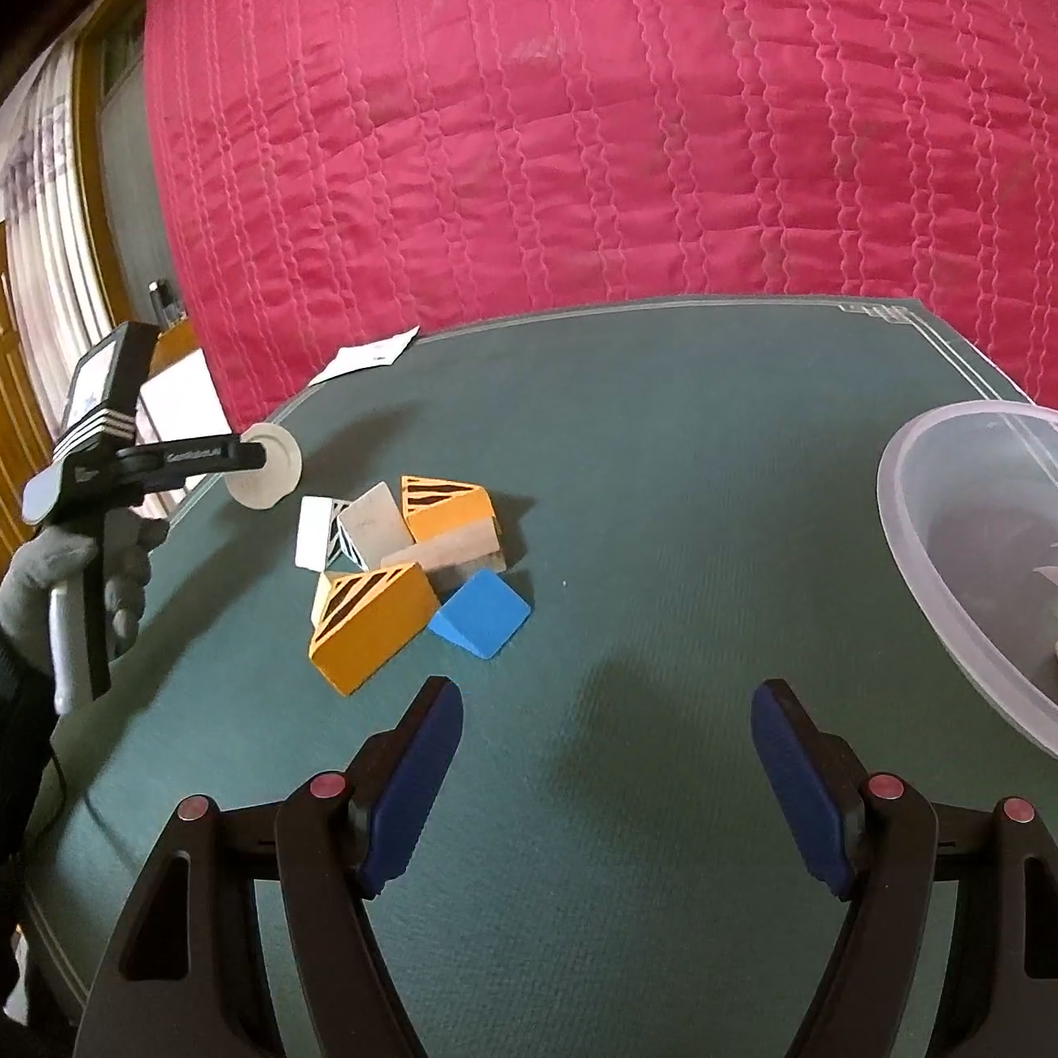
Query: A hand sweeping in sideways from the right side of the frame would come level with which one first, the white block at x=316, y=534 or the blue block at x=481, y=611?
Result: the blue block
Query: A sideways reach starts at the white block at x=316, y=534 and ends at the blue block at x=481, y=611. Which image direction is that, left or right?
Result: right
